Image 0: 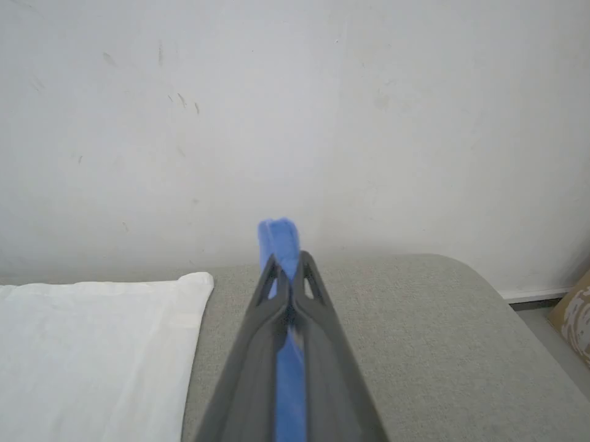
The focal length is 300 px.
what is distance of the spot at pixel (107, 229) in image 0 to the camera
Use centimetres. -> Approximately 50.8 centimetres.
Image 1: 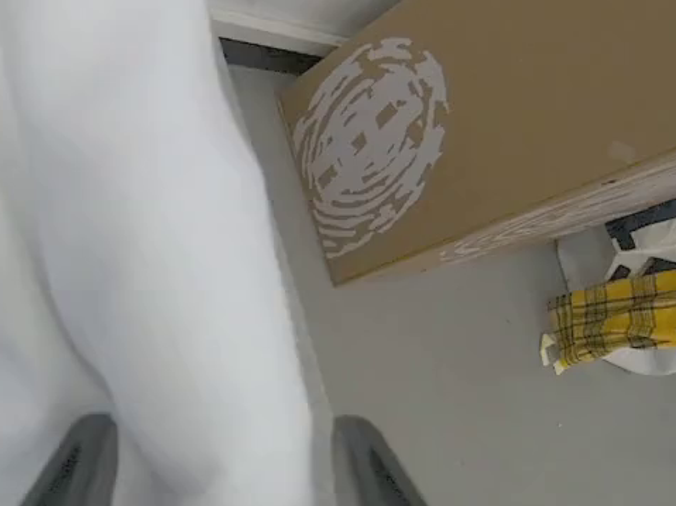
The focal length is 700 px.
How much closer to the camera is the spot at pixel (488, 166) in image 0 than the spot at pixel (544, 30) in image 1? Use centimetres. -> 13.4 centimetres.
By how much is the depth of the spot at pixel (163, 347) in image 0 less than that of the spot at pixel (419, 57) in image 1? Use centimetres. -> 41.9 centimetres.
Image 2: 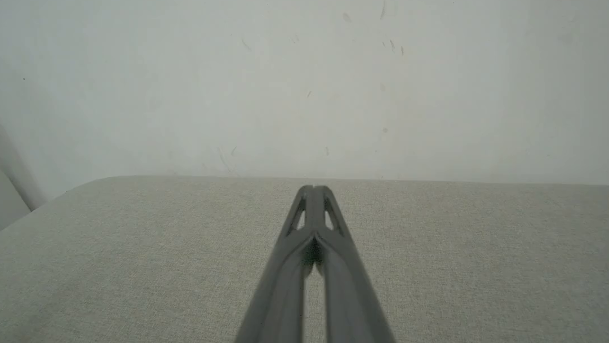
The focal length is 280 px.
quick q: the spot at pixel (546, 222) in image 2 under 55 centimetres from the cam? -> Yes.
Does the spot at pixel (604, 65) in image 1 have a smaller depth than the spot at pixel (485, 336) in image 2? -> No.
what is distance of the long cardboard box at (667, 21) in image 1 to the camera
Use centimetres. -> Approximately 59.6 centimetres.
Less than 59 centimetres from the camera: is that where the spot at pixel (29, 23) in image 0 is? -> Yes.
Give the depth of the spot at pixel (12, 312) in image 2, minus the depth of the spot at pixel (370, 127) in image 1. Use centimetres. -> -49.3 centimetres.
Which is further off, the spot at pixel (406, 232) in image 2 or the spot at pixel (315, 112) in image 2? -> The spot at pixel (315, 112) in image 2.
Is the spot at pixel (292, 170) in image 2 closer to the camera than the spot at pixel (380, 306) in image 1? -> Yes.
